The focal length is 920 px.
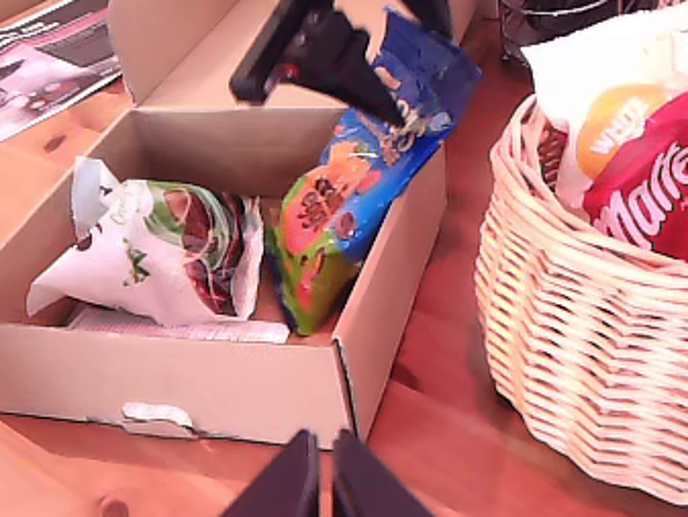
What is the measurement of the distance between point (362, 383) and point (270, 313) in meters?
0.108

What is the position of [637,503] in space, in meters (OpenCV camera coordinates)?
(0.115, 0.096, 0.368)

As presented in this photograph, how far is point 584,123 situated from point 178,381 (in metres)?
0.199

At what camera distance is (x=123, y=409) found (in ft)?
1.384

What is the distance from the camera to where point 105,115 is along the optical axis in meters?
0.713

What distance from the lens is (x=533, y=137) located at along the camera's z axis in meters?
0.343

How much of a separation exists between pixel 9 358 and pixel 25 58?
0.486 metres

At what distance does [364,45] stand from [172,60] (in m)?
0.257

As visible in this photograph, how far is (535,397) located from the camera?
1.155 ft

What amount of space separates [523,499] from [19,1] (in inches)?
31.07

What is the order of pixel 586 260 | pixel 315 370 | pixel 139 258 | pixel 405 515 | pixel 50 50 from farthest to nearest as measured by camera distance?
pixel 50 50 > pixel 139 258 > pixel 315 370 > pixel 586 260 > pixel 405 515

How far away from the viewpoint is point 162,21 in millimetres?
608

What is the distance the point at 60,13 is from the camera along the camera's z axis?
90.9 cm

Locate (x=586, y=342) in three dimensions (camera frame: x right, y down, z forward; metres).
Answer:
(0.081, 0.028, 0.311)

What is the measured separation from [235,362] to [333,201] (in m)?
0.127

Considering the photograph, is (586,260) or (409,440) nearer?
(586,260)

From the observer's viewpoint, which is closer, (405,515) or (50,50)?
(405,515)

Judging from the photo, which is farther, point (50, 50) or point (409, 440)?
point (50, 50)

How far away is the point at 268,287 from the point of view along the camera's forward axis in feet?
1.664

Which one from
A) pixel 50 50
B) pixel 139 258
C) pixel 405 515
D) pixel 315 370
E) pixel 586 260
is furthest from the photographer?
pixel 50 50

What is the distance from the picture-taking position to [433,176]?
506 millimetres

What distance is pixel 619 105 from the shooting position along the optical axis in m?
0.336

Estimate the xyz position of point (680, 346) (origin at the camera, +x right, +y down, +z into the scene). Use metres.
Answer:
(0.104, 0.027, 0.291)
